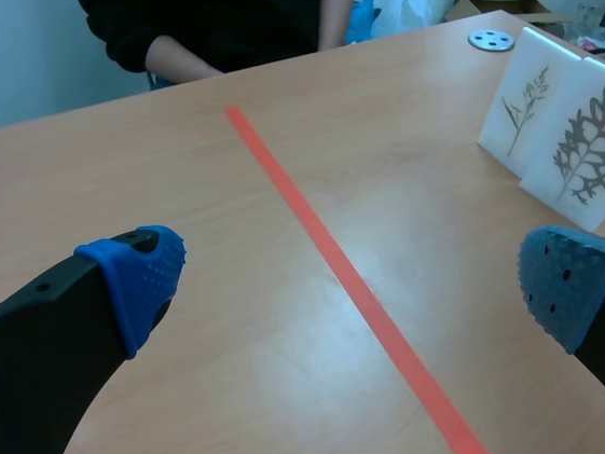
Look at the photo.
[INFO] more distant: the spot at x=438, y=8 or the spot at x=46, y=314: the spot at x=438, y=8
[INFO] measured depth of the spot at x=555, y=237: 9.5 cm
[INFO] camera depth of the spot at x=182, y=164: 49.9 cm
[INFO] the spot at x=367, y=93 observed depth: 59.6 cm
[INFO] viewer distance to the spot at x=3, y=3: 79.8 cm
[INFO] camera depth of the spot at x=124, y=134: 54.2 cm
